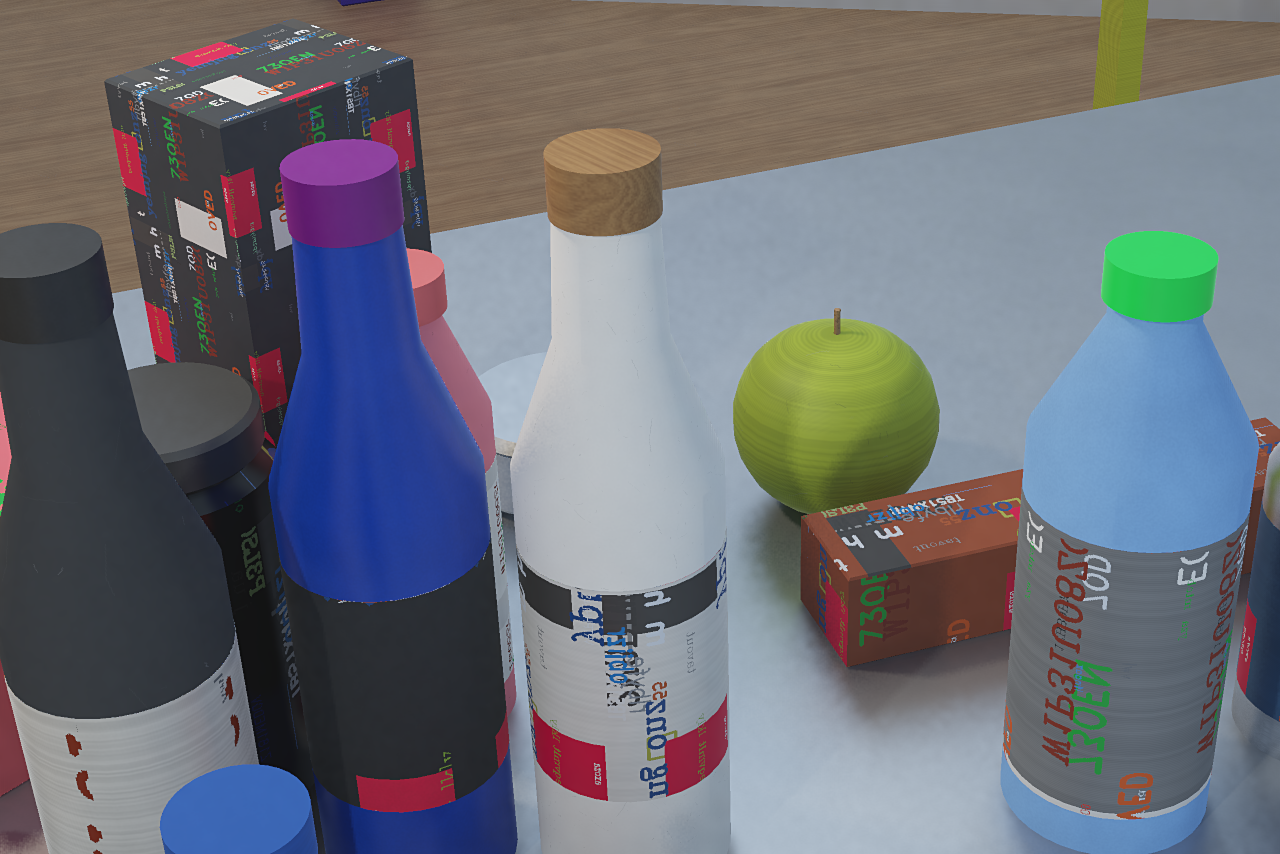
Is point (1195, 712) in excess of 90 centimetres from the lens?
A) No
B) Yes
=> A) No
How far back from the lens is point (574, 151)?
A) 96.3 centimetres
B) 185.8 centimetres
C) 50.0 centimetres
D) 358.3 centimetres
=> C) 50.0 centimetres
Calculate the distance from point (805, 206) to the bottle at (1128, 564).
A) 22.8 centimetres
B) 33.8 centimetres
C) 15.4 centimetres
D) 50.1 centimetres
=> D) 50.1 centimetres
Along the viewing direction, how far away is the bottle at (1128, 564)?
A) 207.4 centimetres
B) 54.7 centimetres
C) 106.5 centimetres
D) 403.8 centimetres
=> B) 54.7 centimetres
